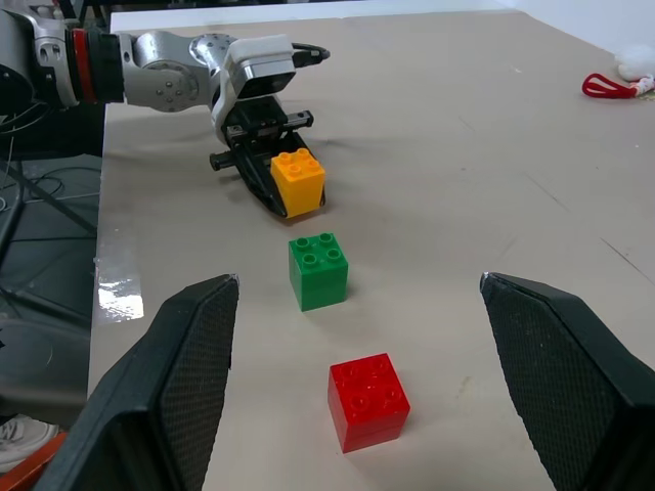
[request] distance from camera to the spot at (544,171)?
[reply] roughly 38.8 cm
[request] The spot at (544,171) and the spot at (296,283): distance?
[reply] roughly 28.4 cm
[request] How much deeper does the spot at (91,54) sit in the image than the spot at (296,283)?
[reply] roughly 6.0 cm
